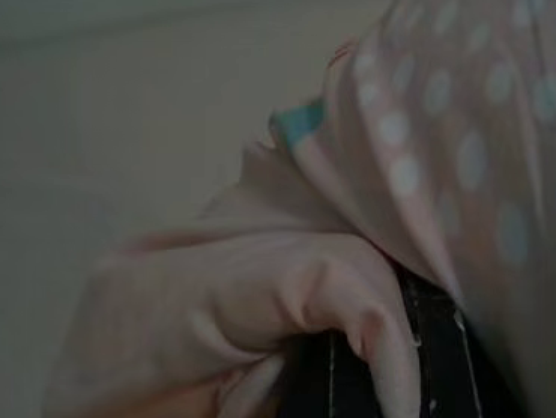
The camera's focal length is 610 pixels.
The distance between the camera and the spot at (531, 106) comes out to 8.2 centimetres.
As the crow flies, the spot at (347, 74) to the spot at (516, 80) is 3.4 centimetres.
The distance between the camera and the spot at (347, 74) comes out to 11.1 centimetres.
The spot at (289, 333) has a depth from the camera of 9.0 centimetres.
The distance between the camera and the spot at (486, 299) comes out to 8.1 centimetres.
